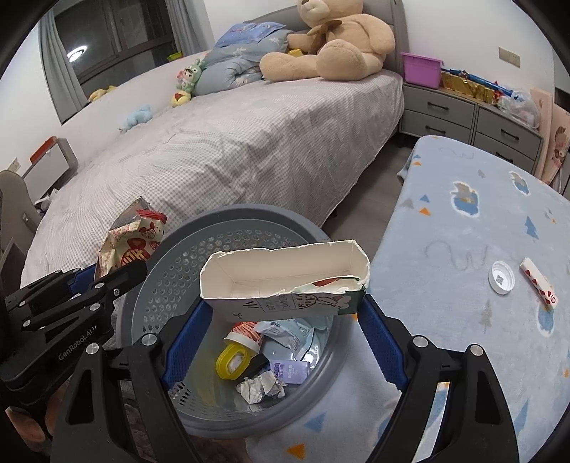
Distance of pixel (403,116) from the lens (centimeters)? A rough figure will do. about 102 centimeters
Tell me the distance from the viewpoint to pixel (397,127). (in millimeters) about 1104 millimeters
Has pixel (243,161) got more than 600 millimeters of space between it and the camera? nope
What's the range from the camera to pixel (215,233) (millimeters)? about 298 millimeters
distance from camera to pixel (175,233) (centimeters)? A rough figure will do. about 27 centimeters
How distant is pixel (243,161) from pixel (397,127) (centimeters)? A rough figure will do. about 118 centimeters
